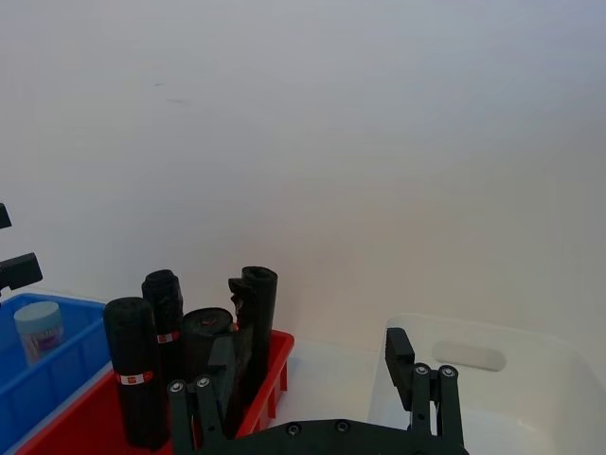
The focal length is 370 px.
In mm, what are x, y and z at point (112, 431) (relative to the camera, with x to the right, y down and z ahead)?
(-203, 219, 397)

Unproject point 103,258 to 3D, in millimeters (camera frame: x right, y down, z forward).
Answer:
(-354, 54, 665)

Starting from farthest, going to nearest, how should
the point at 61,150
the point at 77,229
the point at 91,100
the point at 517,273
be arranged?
1. the point at 77,229
2. the point at 61,150
3. the point at 91,100
4. the point at 517,273

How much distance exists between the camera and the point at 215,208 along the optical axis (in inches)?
22.38

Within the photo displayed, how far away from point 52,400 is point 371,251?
0.434m

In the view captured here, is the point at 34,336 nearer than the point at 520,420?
No

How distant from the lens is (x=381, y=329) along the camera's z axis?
21.77 inches

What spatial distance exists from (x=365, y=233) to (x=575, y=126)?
0.874ft

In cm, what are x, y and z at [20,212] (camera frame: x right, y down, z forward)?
(-52.0, -2.9, 68.4)

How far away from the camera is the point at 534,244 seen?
1.493 ft

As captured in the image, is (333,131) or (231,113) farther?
(231,113)

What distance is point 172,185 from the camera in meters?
0.577

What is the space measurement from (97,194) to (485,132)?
1.945 feet

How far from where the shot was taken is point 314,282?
56.0cm

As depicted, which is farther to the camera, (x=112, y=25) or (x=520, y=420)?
(x=112, y=25)

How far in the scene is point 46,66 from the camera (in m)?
0.572

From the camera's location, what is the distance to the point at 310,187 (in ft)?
1.691

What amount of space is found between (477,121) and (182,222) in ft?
1.449

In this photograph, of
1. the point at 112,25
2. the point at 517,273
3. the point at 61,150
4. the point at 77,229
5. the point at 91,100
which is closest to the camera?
the point at 517,273

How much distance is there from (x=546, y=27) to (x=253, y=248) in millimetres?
449

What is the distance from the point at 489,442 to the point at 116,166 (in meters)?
0.631

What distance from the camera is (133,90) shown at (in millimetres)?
545

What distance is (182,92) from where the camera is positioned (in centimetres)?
52.5
